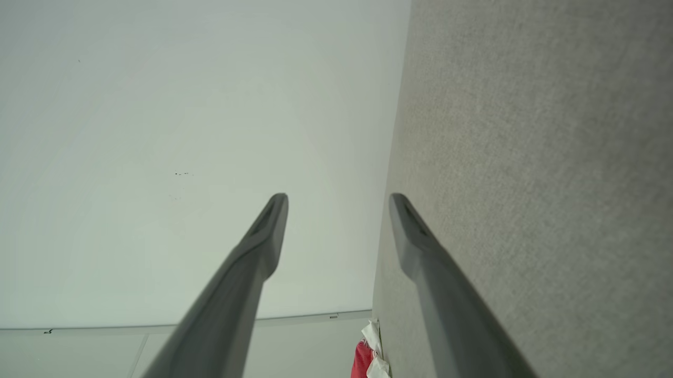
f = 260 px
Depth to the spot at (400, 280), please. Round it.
38cm
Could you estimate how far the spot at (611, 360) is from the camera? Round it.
11cm
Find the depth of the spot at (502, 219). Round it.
17cm
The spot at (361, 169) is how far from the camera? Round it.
72cm
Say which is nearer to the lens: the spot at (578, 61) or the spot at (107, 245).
the spot at (578, 61)
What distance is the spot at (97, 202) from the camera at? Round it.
71cm
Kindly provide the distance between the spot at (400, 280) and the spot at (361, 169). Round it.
39cm
